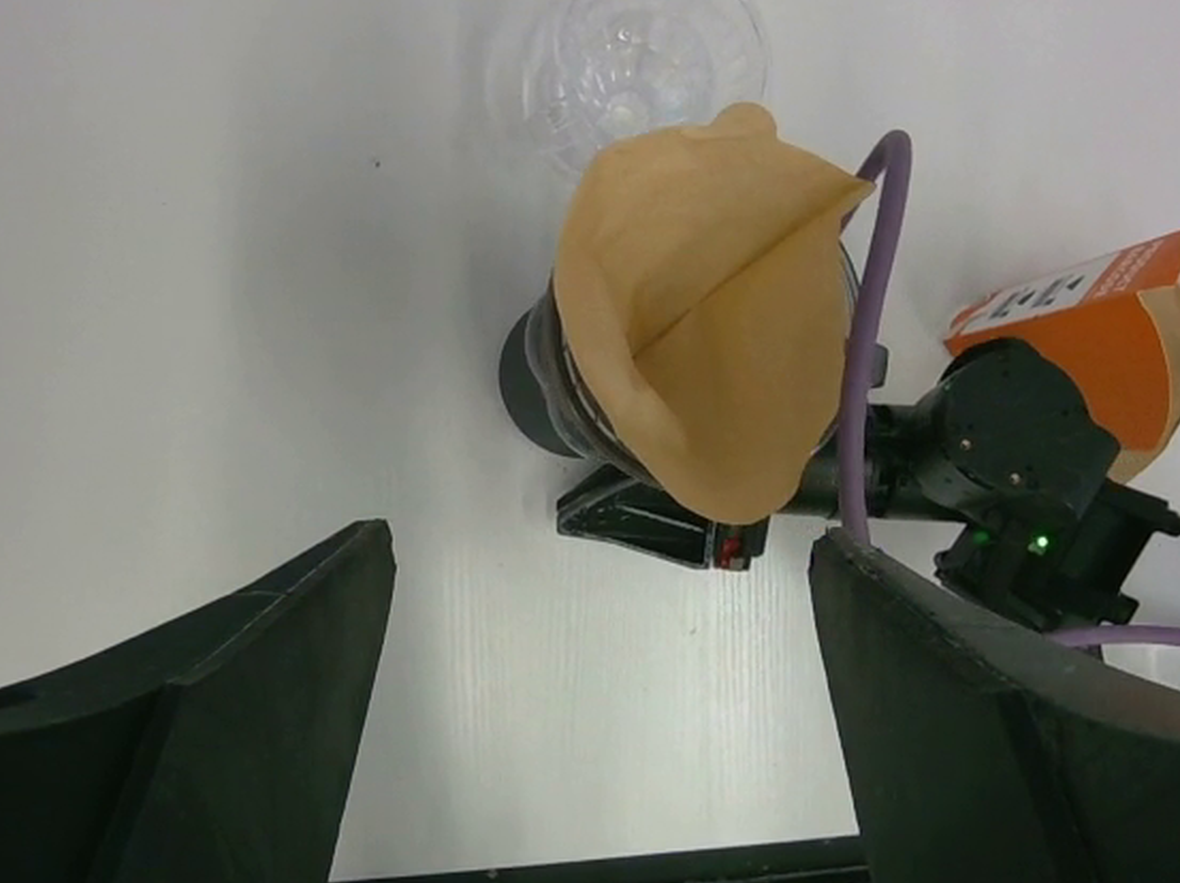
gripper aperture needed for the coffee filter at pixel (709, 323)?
3.4in or so.

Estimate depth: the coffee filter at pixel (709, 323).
11.0in, roughly.

